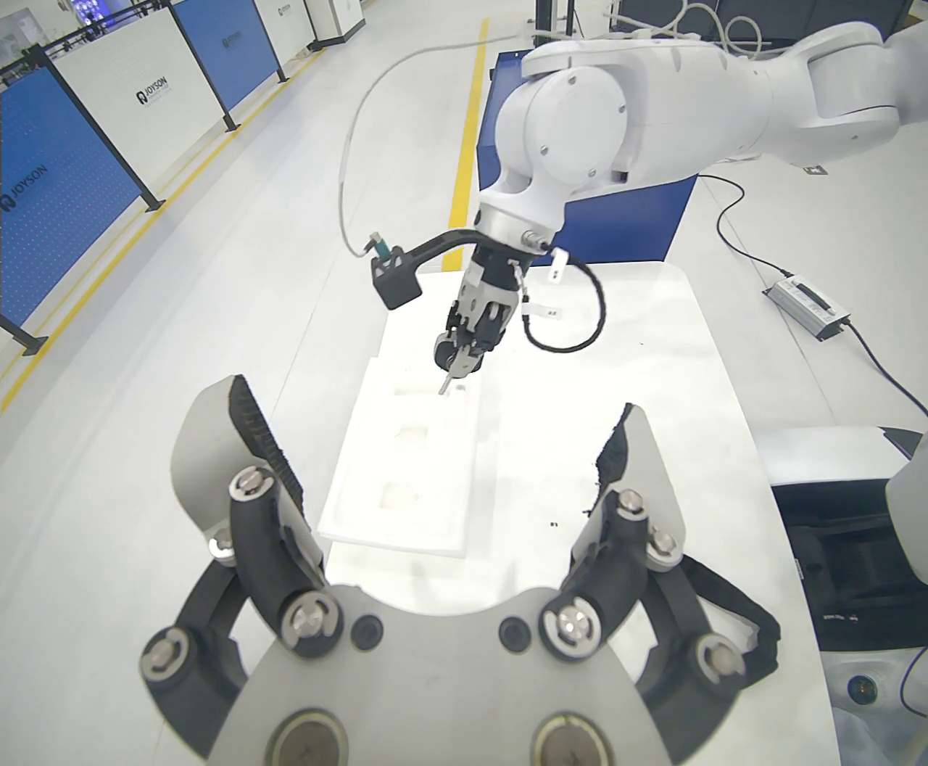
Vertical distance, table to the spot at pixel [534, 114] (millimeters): 404
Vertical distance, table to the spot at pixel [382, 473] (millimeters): 34
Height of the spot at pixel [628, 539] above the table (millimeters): 412
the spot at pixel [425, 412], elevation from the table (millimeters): 31
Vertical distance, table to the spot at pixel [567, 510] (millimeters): 0
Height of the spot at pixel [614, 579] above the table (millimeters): 416
